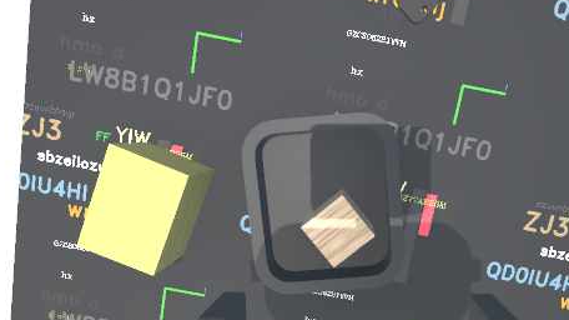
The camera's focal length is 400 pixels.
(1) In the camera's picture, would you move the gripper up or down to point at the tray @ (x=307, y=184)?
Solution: Up.
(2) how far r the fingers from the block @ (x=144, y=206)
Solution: 15.1 centimetres.
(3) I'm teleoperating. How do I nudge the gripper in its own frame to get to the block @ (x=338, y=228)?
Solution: Left 1.0 centimetres; up 1.0 centimetres; forward 10.0 centimetres.
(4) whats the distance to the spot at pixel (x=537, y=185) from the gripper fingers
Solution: 18.4 centimetres.
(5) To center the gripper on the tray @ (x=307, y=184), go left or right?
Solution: Left.
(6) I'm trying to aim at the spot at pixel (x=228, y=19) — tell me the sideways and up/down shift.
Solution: Left 8.0 centimetres; up 13.7 centimetres.
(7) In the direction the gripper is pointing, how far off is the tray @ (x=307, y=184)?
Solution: 12.9 centimetres.
